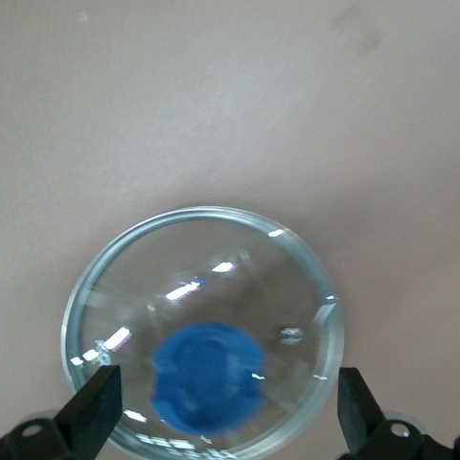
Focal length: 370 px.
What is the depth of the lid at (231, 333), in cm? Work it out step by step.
Actual size ≈ 17.7 cm
Edges: (62, 333), (342, 333)
Apparent size = 342 - 62 = 280 px
Depth = focal length · actual size / apparent size = 370 · 17.7 / 280 = 23.4 cm
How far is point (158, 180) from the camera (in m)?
0.22
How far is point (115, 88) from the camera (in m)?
0.21
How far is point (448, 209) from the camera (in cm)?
24.9
